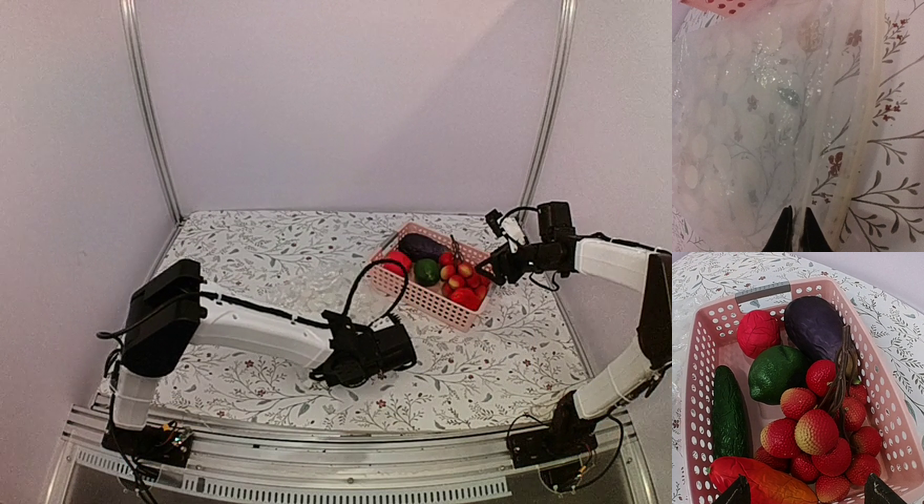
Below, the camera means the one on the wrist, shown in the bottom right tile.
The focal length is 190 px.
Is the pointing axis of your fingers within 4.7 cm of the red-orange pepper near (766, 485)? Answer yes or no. no
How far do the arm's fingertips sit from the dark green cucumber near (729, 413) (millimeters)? 145 mm away.
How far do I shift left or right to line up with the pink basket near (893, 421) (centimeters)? I'd say 8.9 cm right.
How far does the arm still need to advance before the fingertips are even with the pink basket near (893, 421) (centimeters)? Roughly 8.2 cm.
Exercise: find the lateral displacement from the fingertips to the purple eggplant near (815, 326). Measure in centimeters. Roughly 1.2 cm right.
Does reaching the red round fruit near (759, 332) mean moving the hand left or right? It's left for the red round fruit near (759, 332).
